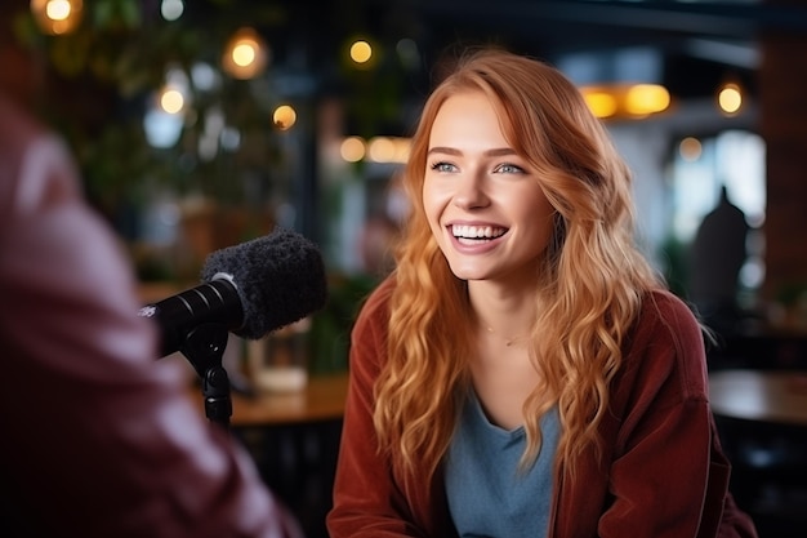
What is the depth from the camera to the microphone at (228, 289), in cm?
139.6
